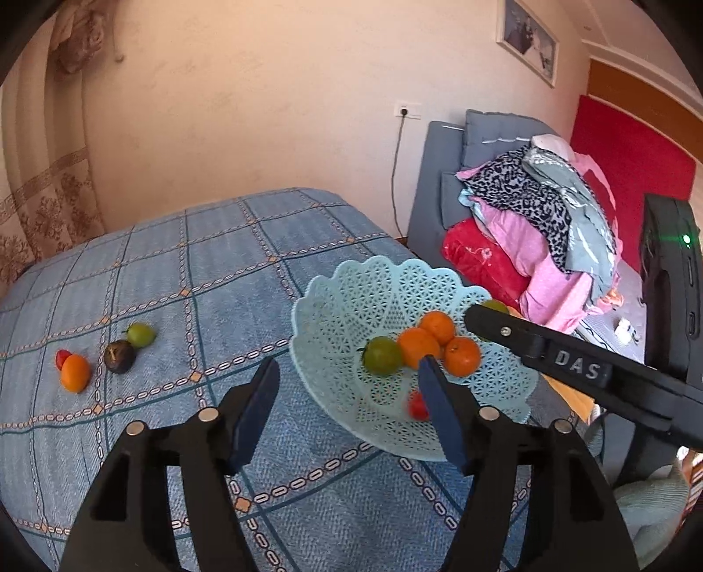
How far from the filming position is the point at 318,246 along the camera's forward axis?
1.267ft

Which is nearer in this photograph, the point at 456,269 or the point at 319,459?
the point at 319,459

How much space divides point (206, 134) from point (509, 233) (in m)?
1.424

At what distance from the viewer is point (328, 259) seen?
1.205 ft

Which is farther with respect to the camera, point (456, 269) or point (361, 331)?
point (456, 269)

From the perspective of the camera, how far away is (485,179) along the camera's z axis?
123.4cm

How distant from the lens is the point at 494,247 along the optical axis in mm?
1220

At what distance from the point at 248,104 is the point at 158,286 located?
94.5cm

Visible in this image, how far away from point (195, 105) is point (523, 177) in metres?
1.580

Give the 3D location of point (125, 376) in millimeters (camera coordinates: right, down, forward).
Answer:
(-231, 88, 198)

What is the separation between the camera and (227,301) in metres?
0.292

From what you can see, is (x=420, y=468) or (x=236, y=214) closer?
(x=420, y=468)

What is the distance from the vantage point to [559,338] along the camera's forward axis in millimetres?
80

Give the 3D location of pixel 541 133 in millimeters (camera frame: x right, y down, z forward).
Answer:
(1476, -1199, 1409)

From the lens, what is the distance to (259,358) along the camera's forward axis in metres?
0.244

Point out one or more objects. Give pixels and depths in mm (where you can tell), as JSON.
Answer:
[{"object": "small red fruit", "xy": [418, 405]}, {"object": "pale blue lattice basket", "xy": [351, 299], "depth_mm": 274}, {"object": "green fruit", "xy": [381, 355], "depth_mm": 216}]

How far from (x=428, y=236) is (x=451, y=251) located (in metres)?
0.238

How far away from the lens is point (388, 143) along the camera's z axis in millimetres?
1271
